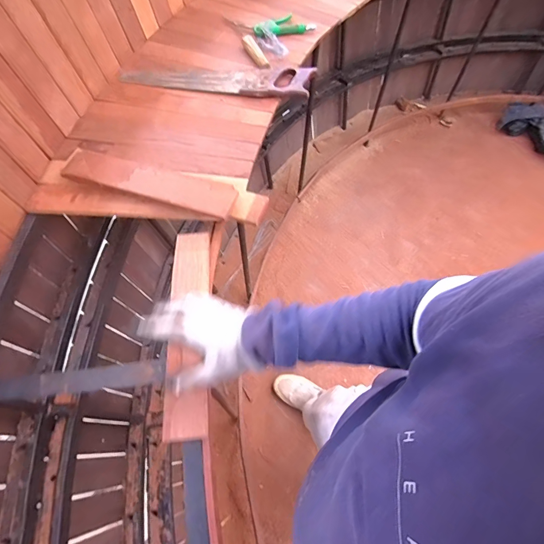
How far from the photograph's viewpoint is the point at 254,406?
4.161ft

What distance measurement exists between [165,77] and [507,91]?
1.96 metres

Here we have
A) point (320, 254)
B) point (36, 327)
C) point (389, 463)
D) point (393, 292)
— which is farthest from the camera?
point (320, 254)

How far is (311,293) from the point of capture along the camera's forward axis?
4.885 ft

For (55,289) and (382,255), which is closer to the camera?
(55,289)

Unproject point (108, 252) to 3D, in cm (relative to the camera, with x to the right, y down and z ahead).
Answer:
(-43.0, -5.3, 93.4)

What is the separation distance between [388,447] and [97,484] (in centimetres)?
82.4

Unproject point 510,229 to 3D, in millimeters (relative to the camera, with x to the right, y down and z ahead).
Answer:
(1091, -197, 1594)

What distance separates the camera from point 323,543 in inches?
12.68

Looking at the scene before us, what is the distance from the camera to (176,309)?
1.543ft

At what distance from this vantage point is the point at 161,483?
97.0 cm

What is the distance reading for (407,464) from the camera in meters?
0.23

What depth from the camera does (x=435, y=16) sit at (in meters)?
1.78

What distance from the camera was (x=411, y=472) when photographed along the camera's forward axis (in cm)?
22.5

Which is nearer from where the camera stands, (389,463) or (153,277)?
(389,463)

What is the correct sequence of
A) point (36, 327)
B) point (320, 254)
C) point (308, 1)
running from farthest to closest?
point (320, 254) > point (308, 1) > point (36, 327)

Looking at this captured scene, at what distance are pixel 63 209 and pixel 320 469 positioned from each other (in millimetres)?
630

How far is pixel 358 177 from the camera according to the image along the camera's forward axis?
5.798 ft

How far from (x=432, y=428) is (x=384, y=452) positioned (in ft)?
0.17

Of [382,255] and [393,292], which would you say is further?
[382,255]

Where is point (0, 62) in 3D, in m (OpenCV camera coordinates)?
(-0.475, -0.367, 0.619)

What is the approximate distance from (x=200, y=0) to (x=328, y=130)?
1001mm

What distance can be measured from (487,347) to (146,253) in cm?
105.0
